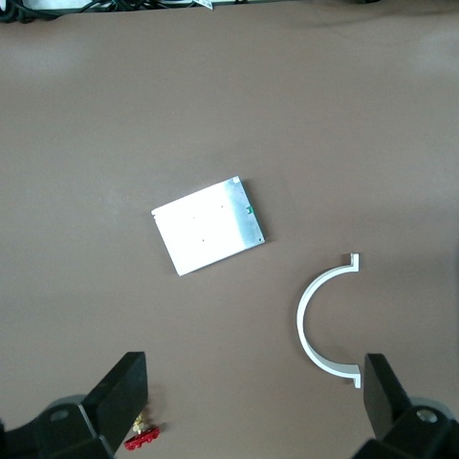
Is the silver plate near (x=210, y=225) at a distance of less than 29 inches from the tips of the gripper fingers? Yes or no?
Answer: yes
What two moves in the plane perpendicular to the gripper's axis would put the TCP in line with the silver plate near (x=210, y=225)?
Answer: left 3.3 inches, up 1.7 inches
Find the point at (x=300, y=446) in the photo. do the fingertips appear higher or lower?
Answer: higher
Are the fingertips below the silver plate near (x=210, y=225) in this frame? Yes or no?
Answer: yes
